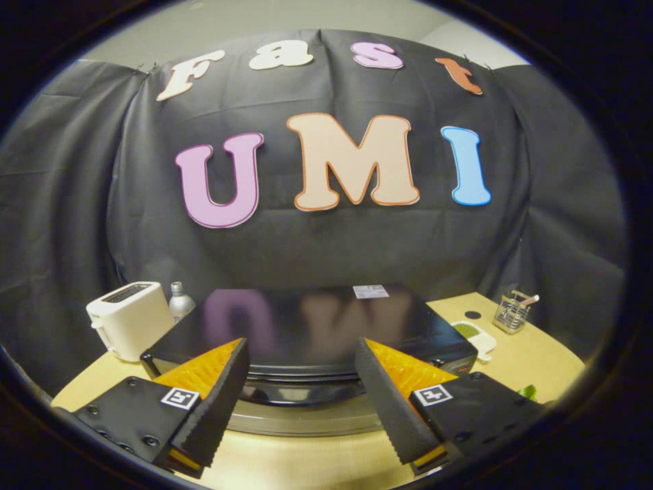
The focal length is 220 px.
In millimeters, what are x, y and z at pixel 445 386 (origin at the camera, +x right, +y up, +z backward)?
(53, -67, -66)

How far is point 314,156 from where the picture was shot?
0.558 m

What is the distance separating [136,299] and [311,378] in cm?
43.5

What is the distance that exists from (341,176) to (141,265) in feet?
2.473

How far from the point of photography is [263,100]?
523mm

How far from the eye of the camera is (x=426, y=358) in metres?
0.161

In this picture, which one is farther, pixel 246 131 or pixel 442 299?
pixel 442 299

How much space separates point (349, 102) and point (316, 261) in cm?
56.4

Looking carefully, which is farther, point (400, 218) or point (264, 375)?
point (400, 218)

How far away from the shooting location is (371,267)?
639 millimetres

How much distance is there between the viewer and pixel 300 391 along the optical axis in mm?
143

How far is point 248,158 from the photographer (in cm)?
55.5

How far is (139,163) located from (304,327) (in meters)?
0.813

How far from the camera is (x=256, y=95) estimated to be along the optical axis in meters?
0.518

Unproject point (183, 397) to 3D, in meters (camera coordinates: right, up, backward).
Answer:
(-0.053, -0.067, -0.052)

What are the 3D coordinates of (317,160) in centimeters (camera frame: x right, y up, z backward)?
(-1.9, 26.0, -56.2)

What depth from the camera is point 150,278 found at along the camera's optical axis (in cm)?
59.8

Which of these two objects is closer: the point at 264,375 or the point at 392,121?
the point at 264,375

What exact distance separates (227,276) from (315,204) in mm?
363

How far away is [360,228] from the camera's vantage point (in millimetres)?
614

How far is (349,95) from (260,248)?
607 mm
